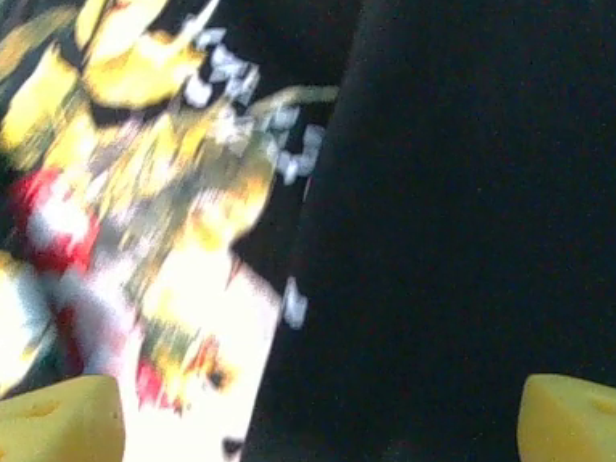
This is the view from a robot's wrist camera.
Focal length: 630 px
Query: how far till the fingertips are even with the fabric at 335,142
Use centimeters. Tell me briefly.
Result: 5.5 centimeters ahead.
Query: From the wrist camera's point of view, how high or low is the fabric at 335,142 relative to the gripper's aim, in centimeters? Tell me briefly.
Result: Should be 1.9 centimeters up.
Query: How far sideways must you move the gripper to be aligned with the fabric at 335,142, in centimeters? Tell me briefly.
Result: Approximately 0.3 centimeters to the right.
